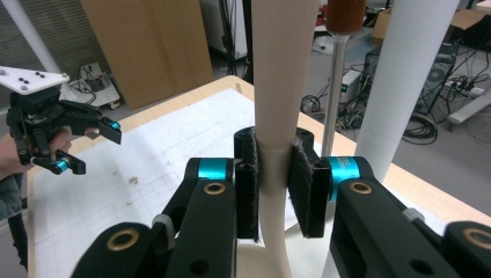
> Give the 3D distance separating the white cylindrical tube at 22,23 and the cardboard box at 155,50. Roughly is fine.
The white cylindrical tube at 22,23 and the cardboard box at 155,50 are 83 cm apart.
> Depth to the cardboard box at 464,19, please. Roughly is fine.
The cardboard box at 464,19 is at a depth of 199 cm.
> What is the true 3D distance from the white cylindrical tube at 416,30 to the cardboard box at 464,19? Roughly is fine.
The white cylindrical tube at 416,30 and the cardboard box at 464,19 sit about 270 cm from each other.
